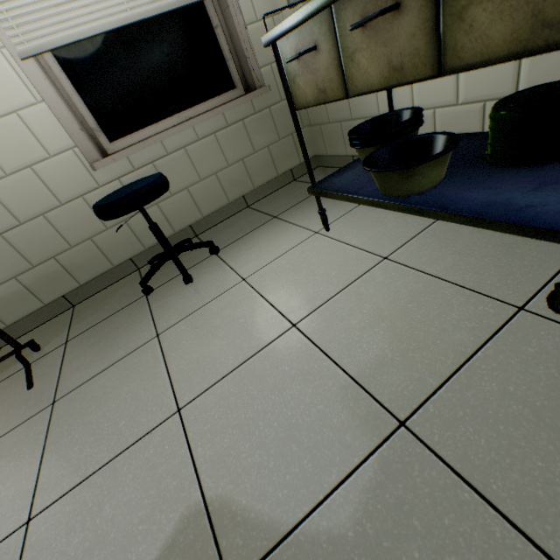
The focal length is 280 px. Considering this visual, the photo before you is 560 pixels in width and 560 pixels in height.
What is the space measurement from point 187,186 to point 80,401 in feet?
5.05

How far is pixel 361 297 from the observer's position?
108cm

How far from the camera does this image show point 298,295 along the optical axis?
1.22 meters

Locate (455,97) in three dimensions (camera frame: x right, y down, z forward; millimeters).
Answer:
(863, -897, 1377)

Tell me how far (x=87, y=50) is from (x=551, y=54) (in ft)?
7.64

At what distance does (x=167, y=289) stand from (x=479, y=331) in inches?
61.2

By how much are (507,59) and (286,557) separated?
1.12 m

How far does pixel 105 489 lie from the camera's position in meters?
0.83

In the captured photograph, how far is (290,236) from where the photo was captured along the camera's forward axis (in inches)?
66.5

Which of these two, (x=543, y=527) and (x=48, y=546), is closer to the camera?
(x=543, y=527)

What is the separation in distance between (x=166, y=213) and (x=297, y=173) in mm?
1172

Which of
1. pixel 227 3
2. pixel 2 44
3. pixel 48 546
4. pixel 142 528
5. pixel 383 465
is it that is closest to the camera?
pixel 383 465

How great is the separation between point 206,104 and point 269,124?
1.60 ft

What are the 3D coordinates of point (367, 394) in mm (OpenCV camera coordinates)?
(242, 317, 778)

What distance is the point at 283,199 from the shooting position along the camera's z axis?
7.36 ft

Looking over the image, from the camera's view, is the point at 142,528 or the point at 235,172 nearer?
the point at 142,528

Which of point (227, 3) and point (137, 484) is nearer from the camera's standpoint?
point (137, 484)

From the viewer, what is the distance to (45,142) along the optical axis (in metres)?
1.65

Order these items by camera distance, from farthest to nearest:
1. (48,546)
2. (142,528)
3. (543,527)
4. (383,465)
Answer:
1. (48,546)
2. (142,528)
3. (383,465)
4. (543,527)

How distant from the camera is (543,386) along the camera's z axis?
25.5 inches

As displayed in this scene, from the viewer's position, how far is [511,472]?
56 cm

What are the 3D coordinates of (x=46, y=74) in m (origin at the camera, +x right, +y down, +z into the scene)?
(-1.31, -1.15, 1.58)

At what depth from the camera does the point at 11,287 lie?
5.94 feet
